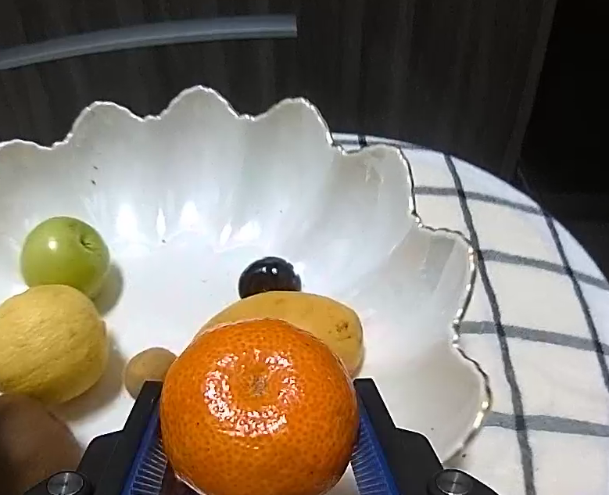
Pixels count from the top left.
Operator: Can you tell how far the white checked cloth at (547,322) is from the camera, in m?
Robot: Roughly 0.243 m.
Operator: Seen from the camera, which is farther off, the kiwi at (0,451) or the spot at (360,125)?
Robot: The spot at (360,125).
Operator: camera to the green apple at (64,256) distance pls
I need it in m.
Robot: Roughly 0.211 m.
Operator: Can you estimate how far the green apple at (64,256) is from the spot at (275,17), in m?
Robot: Roughly 0.590 m.
